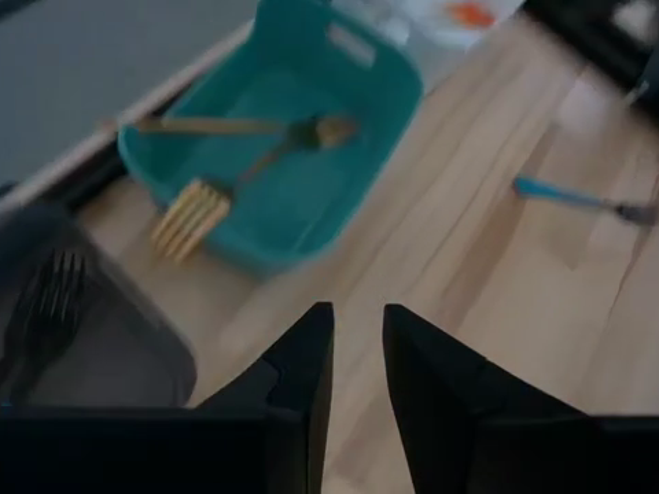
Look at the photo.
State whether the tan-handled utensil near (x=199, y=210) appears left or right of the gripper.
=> Left
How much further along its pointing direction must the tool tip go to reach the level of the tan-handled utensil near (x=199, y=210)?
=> 149 mm
